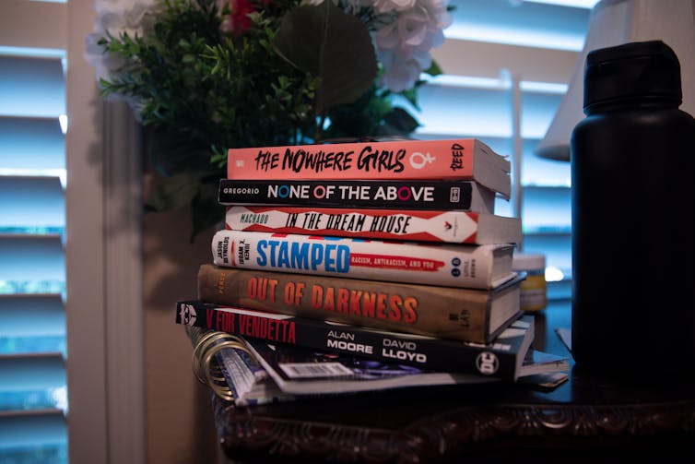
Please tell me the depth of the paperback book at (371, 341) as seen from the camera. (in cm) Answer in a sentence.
From the lens, the paperback book at (371, 341) is about 43.6 centimeters away.
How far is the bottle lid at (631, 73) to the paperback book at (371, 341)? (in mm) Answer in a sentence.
The estimated distance from the paperback book at (371, 341) to the bottle lid at (631, 73) is 261 millimeters.
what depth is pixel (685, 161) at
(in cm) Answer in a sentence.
The depth of pixel (685, 161) is 42.2 centimeters.
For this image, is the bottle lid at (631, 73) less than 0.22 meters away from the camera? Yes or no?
No.
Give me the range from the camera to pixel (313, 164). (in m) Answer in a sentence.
The depth of pixel (313, 164) is 0.493 meters.
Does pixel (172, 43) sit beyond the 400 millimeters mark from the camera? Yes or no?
Yes.
